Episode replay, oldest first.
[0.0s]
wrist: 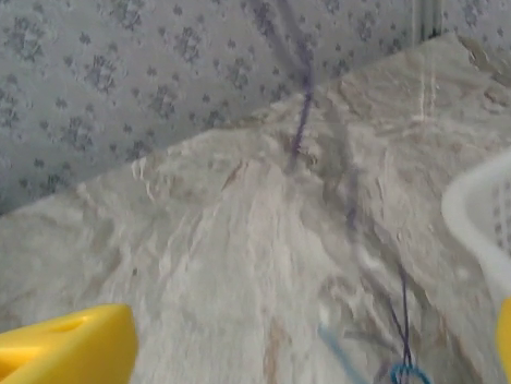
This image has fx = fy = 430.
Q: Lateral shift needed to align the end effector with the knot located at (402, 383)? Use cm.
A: right 6.0 centimeters
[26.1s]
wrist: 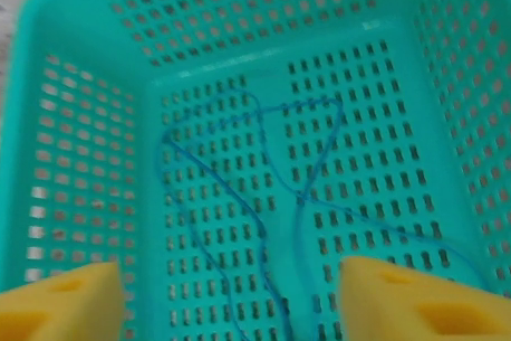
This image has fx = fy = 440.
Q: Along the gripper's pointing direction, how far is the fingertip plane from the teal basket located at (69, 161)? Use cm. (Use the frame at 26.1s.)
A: 15.3 centimeters
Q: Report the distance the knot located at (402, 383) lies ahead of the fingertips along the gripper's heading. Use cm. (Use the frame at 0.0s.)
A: 12.0 centimeters
